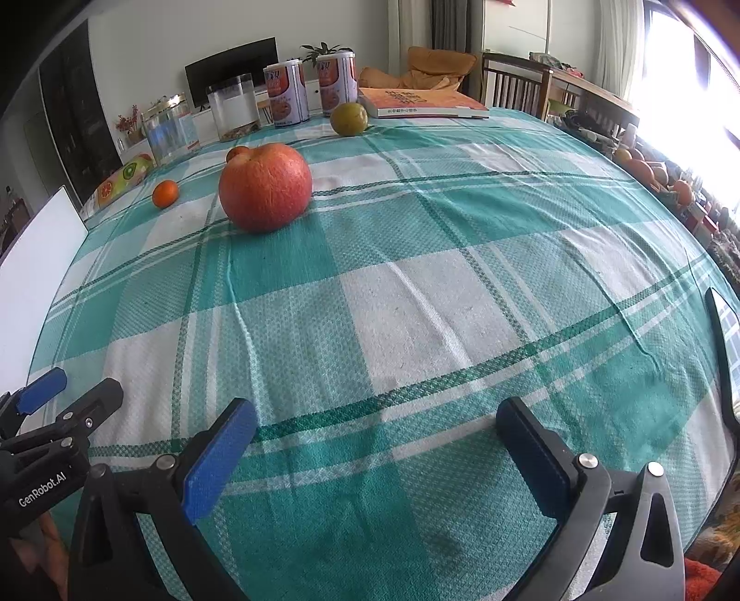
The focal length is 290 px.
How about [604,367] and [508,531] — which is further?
[604,367]

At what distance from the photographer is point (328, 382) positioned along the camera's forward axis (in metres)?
0.116

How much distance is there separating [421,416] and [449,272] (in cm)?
8.2

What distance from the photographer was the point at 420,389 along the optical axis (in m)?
0.112

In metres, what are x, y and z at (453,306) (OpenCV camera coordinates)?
(0.039, -0.006, 0.138)

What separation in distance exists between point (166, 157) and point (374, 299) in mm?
488

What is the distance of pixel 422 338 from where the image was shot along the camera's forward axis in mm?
127

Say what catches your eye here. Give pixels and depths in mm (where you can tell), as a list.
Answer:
- big orange fruit (265, 186): 150 mm
- small dark fruit (237, 153)

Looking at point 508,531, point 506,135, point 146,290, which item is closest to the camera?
point 508,531

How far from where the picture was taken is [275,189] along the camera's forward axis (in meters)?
0.154

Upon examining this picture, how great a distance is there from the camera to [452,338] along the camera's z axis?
0.127 m

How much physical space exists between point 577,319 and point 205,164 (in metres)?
0.446

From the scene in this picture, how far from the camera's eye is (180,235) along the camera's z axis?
7.74 inches

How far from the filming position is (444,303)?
0.140 meters

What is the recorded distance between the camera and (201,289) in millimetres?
153

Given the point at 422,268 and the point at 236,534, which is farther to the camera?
the point at 422,268

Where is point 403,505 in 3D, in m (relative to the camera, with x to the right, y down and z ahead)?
(0.010, 0.067, 0.085)

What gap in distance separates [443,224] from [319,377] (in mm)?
128
